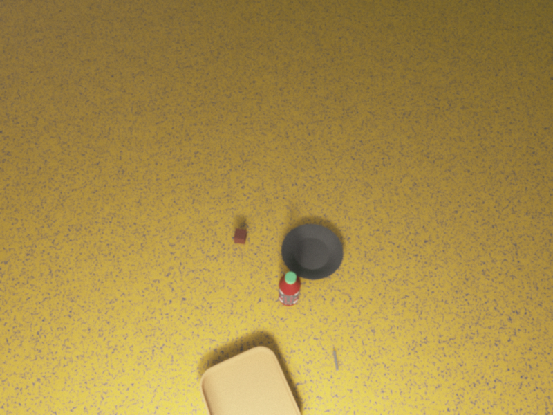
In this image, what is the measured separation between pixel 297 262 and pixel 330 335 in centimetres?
24.8

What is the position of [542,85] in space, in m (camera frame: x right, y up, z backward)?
(1.177, 0.539, -1.775)

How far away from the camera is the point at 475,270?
1288mm

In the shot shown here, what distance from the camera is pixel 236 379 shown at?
1098mm

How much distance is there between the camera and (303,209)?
55.24 inches

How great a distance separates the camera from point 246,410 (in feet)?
3.467

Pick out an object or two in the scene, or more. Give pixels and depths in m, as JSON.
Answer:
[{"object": "bottle", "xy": [289, 289], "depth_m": 1.120}, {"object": "plate", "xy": [312, 252], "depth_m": 1.310}, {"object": "block", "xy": [240, 236], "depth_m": 1.302}]

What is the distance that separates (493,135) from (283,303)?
1.101 metres

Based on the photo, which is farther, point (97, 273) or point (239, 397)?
point (97, 273)

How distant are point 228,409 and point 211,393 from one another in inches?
2.34

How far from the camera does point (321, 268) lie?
4.186 feet

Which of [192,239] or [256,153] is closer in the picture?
[192,239]

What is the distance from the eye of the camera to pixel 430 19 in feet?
6.676

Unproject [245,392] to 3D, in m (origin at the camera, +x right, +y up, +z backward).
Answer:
(-0.083, -0.497, -1.080)

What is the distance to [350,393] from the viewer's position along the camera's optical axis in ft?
3.559

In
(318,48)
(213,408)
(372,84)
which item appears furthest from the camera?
(318,48)

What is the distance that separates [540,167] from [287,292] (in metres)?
1.114

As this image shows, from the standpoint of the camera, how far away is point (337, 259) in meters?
1.283
